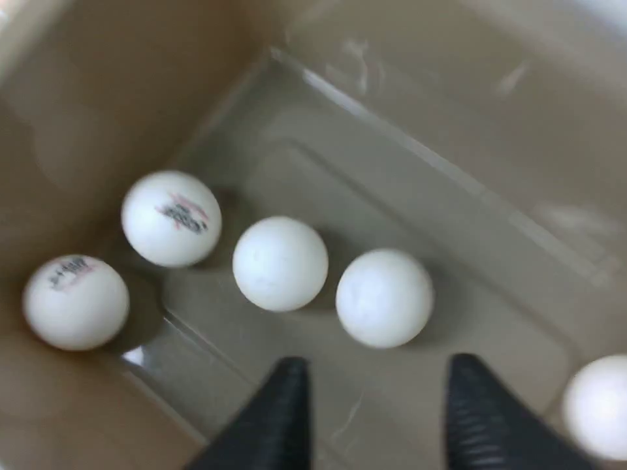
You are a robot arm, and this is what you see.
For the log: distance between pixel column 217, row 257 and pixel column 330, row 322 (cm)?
6.1 centimeters
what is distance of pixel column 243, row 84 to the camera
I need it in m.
0.283 meters
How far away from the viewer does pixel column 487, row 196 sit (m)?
0.270 meters
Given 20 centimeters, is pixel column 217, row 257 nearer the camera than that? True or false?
False
